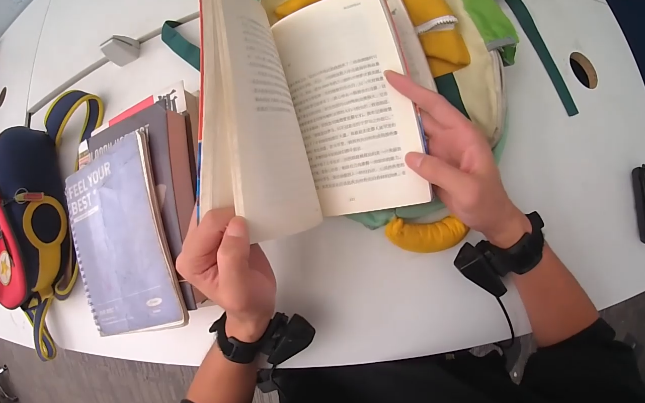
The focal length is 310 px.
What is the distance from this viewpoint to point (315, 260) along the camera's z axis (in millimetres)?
336

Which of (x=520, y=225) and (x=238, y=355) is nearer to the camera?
(x=520, y=225)

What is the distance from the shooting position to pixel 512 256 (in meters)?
0.25

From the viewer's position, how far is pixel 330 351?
31.9 cm

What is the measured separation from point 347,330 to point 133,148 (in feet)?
0.98

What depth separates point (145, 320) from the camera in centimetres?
25.8

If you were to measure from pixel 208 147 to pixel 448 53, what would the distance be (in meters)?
0.25

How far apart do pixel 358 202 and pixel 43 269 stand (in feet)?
1.57

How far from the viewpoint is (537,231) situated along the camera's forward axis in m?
0.24

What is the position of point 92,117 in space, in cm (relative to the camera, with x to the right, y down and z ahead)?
(-36.9, -15.1, 39.1)

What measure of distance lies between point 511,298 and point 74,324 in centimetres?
68.8

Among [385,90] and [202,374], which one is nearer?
[385,90]

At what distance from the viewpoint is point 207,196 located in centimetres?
21.5

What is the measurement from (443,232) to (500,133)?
4.53 inches

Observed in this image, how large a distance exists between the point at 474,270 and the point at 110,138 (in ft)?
1.36

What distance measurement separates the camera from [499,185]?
22.0 cm

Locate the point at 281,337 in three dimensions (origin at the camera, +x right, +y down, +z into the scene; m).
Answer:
(-0.039, 0.131, 0.276)

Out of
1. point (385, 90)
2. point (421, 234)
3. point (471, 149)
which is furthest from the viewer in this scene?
point (421, 234)

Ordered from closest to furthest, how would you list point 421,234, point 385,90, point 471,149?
point 471,149
point 385,90
point 421,234

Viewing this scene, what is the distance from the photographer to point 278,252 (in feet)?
1.13

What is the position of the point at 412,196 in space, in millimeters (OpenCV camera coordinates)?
(78, -5, 261)

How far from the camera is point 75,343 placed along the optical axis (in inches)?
15.30

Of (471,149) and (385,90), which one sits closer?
(471,149)
